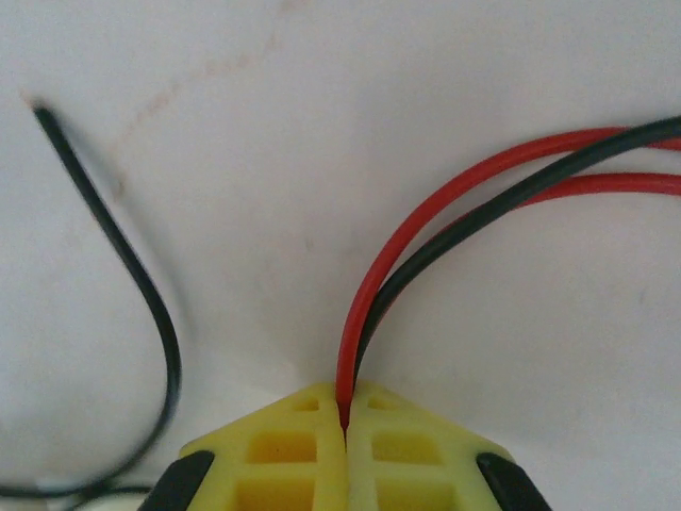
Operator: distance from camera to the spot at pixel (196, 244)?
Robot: In camera coordinates, the spot at pixel (196, 244) has a depth of 0.090 m.
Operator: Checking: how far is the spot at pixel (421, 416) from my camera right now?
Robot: The spot at pixel (421, 416) sits 0.075 m from the camera.
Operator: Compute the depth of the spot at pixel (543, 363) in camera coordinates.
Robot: From where the picture was taken, the spot at pixel (543, 363) is about 0.084 m away.
